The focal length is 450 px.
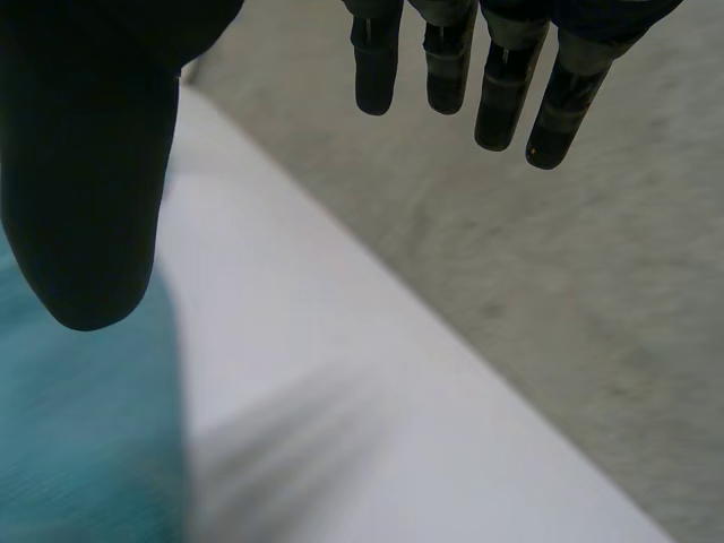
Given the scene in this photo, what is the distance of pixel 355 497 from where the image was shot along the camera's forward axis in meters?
0.385

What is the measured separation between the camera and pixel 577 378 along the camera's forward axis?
635 mm

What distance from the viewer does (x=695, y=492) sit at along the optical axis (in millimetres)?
586

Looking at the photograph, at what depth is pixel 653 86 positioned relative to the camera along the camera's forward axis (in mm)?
554

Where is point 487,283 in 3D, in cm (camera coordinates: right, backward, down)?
(19.6, -67.9, 2.4)

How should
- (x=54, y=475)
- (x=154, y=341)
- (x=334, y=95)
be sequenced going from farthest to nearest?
(x=334, y=95) → (x=154, y=341) → (x=54, y=475)

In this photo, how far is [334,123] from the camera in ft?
2.520

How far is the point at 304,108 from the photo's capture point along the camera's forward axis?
793 millimetres

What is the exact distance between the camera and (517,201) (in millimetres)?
645

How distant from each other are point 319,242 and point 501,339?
341 mm

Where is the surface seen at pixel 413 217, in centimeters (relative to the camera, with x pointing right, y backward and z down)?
(9.0, -72.2, -8.1)

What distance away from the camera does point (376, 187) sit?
74.6 centimetres

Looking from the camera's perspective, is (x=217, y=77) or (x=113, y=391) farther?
(x=217, y=77)

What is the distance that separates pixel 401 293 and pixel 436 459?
29.8 centimetres

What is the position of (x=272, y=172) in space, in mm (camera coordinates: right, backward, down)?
(-161, -837, -179)

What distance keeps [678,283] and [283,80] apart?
0.697 metres

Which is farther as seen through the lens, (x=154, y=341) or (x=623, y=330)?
(x=623, y=330)

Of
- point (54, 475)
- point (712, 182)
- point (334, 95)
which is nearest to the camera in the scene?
point (54, 475)

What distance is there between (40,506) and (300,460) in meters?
0.185

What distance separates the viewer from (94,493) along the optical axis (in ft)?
0.882

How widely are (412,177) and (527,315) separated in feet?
0.907

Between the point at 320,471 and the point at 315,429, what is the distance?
0.043 metres

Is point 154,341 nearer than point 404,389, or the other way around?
point 154,341
